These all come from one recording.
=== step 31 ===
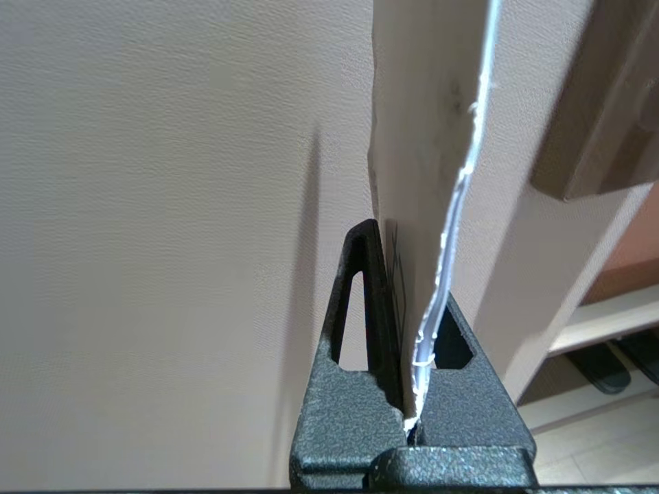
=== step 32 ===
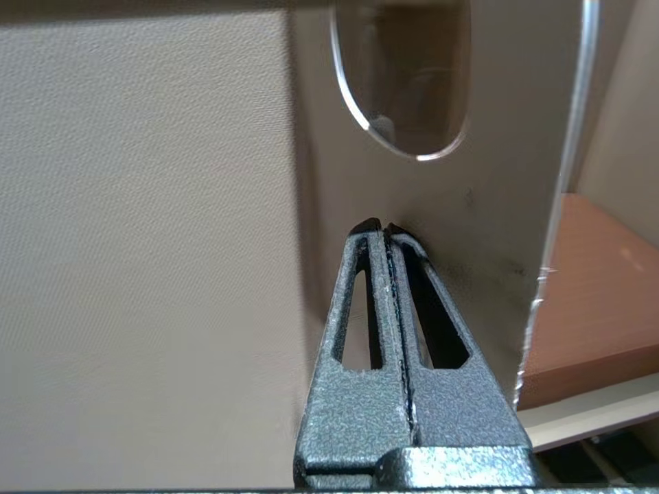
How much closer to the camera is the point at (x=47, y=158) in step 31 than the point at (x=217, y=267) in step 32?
59mm
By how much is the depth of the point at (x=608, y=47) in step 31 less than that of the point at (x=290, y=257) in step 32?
48mm
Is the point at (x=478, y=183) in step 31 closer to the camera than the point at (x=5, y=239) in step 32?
no
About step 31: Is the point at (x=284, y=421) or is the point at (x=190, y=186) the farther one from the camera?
the point at (x=284, y=421)
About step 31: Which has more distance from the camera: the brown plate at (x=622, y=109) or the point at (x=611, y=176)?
the point at (x=611, y=176)
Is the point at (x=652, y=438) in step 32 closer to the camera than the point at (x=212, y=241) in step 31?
no
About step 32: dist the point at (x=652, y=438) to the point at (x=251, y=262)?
1074mm
